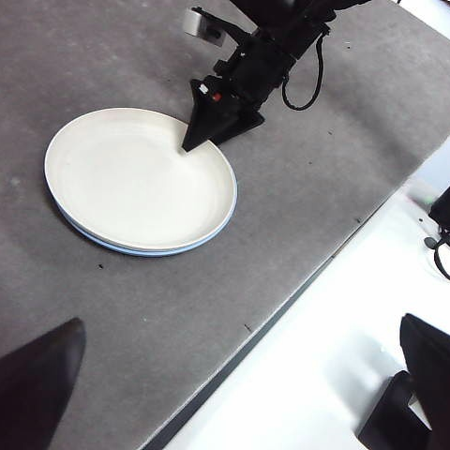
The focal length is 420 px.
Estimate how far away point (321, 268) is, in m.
0.496
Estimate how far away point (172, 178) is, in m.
0.503
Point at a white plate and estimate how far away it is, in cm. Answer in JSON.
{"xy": [140, 196], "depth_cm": 47.9}
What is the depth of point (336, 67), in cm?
75.2
